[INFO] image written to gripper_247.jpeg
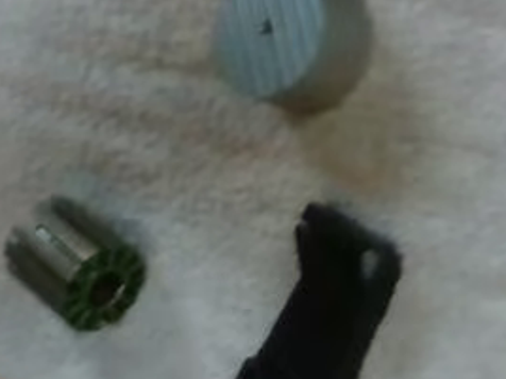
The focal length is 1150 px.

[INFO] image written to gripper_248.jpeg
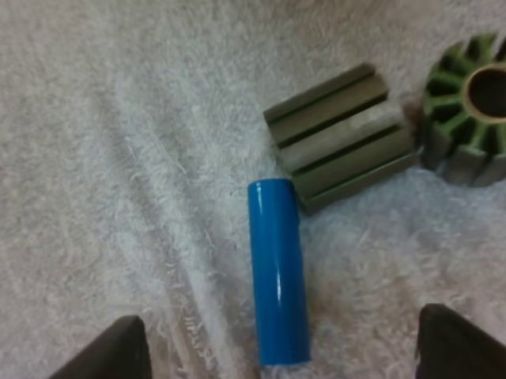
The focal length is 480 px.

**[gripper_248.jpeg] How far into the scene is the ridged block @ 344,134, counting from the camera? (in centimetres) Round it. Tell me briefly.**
About 15cm.

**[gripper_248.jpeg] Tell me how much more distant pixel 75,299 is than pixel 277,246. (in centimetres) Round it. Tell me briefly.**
It's 3cm farther away.

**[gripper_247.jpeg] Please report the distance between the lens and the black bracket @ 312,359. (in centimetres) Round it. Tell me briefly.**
Estimated at 39cm.

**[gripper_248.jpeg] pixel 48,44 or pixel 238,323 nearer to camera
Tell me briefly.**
Pixel 238,323 is in front.

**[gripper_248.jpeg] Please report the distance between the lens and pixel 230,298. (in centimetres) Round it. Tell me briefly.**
It's roughly 18cm from the lens.

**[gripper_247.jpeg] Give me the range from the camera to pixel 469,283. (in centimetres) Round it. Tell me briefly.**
Close to 37cm.

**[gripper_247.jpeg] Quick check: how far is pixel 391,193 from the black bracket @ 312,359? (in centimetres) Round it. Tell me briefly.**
My estimate is 6cm.

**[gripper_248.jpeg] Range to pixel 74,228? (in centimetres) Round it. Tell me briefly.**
Pixel 74,228 sits about 20cm away.

